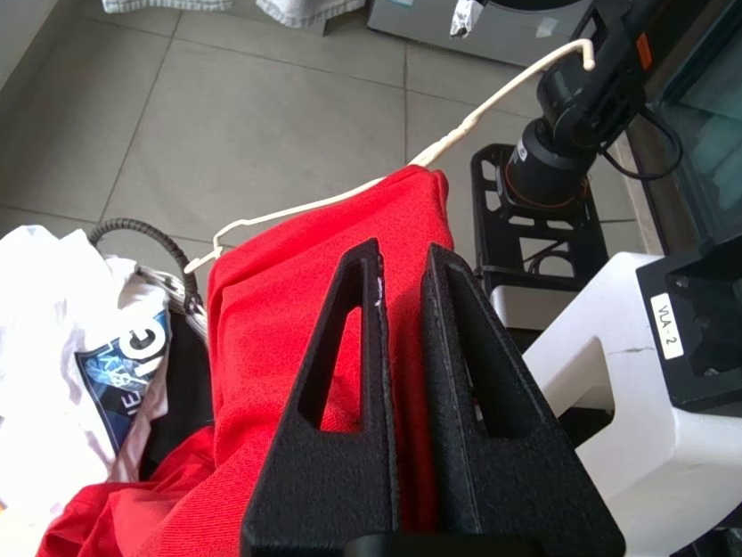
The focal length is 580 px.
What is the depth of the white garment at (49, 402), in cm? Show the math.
True span ≈ 30.2 cm
Opposite edges: (43, 532), (57, 239)
Span in pixels = √((57 - 43)² + (532 - 239)²) = 293 px
Distance = focal length · true span / span in pixels = 580 · 30.2 / 293 = 59.8 cm
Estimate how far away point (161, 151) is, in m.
1.235
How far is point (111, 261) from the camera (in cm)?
63.4
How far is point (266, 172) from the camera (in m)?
1.257
